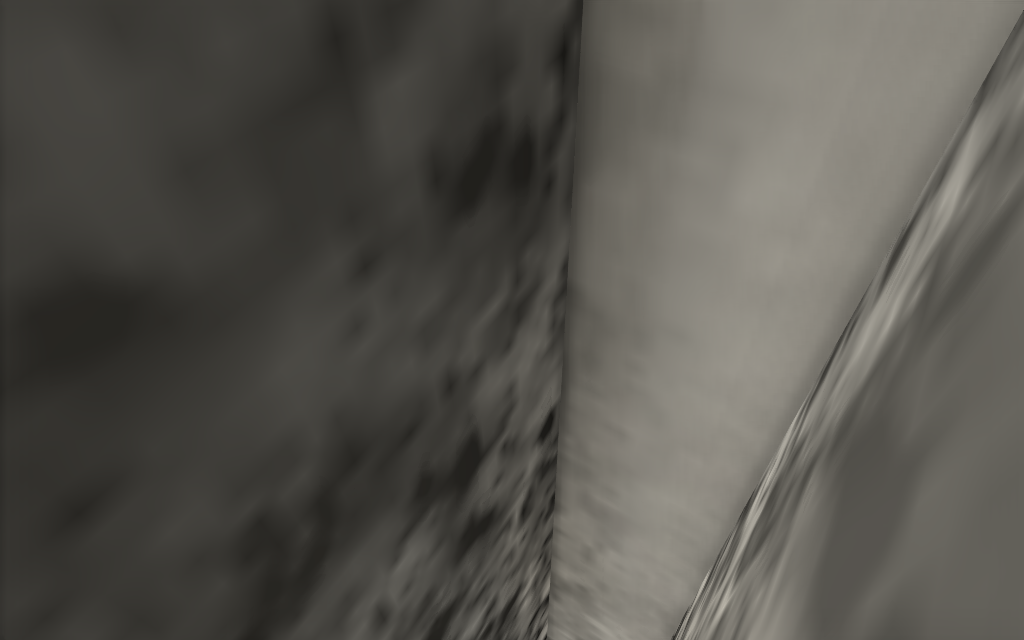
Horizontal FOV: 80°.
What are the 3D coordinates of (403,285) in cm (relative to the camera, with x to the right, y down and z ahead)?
(-2.7, -0.9, 15.3)

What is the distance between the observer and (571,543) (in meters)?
0.432

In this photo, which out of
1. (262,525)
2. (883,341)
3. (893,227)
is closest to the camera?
(883,341)

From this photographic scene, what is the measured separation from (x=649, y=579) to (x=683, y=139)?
12.26 inches

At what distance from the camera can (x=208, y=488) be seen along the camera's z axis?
0.401 ft

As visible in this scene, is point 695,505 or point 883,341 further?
point 695,505

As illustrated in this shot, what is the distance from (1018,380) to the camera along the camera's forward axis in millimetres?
44

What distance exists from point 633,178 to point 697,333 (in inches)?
2.64

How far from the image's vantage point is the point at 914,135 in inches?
5.91

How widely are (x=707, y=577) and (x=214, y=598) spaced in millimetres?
271

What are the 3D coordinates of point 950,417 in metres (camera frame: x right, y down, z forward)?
(0.040, 0.009, 0.056)

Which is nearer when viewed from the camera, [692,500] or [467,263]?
[467,263]

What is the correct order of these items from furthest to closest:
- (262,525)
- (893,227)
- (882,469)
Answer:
(893,227) > (262,525) > (882,469)

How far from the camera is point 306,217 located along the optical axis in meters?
0.116

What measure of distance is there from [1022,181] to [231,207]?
0.108 m

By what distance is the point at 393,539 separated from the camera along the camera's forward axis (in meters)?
0.208

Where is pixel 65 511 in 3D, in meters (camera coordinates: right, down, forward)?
(-0.070, 0.030, 0.097)

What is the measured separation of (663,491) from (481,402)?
142mm

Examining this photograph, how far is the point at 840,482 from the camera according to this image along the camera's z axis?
9.2 centimetres

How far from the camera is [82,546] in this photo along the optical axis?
0.102 m

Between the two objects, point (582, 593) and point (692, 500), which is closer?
point (692, 500)

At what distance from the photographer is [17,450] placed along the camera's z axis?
8.6 centimetres

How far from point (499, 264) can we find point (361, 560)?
103 millimetres
